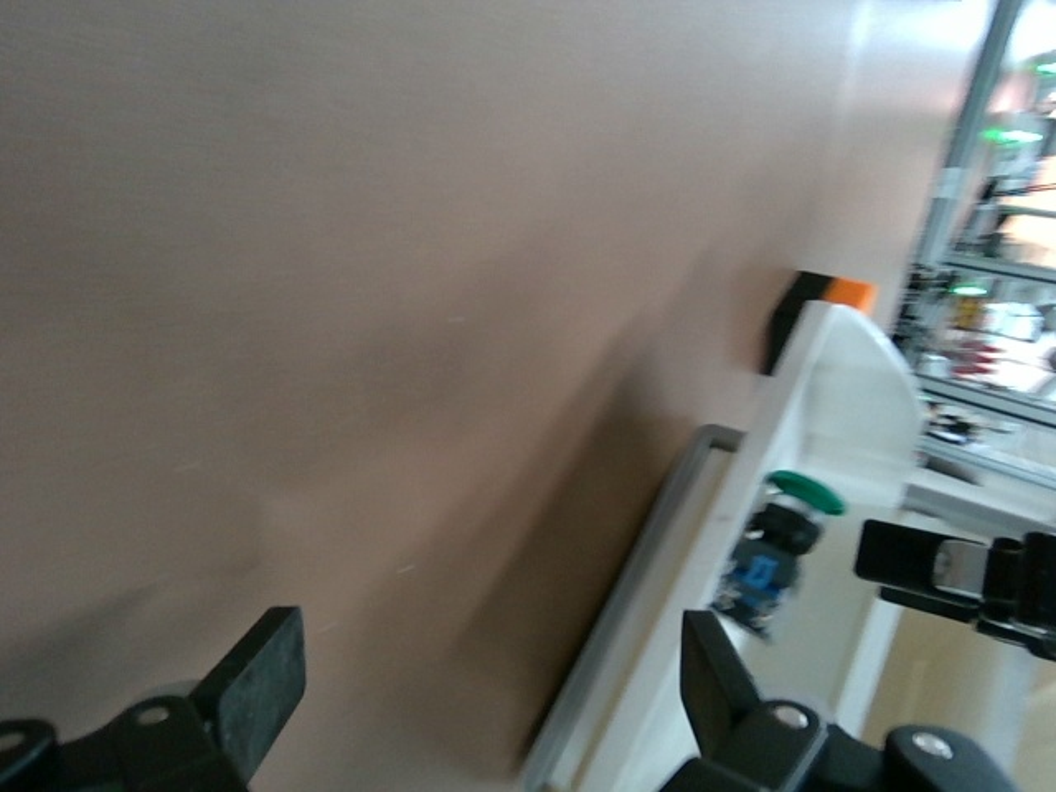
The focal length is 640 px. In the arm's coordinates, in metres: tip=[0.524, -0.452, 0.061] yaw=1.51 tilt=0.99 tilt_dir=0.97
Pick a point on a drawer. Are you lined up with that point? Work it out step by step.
Drawer: pixel (858, 380)
Spot straight below the gripper: (322, 535)
Gap right in the image ~ 0.259 m
Gap up in the image ~ -0.026 m, after correcting for the viewing angle (in raw pixels, the point is above the landing spot)
Image right, in the arm's axes = (cos(yaw), sin(yaw)) = (cos(1.51), sin(1.51)) = (0.061, 0.998)
Image up, in the arm's axes = (-sin(yaw), cos(yaw)) = (-0.998, 0.061)
Move = gap right * image right + gap up * image up = 0.259 * (0.061, 0.998) + (-0.026) * (-0.998, 0.061) = (0.042, 0.257) m
Target = tip + move = (0.524, -0.452) + (0.042, 0.257) = (0.566, -0.195) m
Distance to move = sqrt(0.042**2 + 0.257**2) = 0.260 m
Lined up (within 0.02 m)? 0.260 >= 0.02, so no
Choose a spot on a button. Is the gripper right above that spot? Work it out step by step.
Button: pixel (807, 492)
Spot straight below the gripper: (322, 535)
Gap right in the image ~ 0.193 m
Gap up in the image ~ -0.059 m, after correcting for the viewing angle (in raw pixels, the point is above the landing spot)
Image right, in the arm's axes = (cos(yaw), sin(yaw)) = (cos(1.51), sin(1.51)) = (0.061, 0.998)
Image up, in the arm's axes = (-sin(yaw), cos(yaw)) = (-0.998, 0.061)
Move = gap right * image right + gap up * image up = 0.193 * (0.061, 0.998) + (-0.059) * (-0.998, 0.061) = (0.071, 0.189) m
Target = tip + move = (0.524, -0.452) + (0.071, 0.189) = (0.595, -0.263) m
Distance to move = sqrt(0.071**2 + 0.189**2) = 0.202 m
Lined up (within 0.02 m)? 0.202 >= 0.02, so no
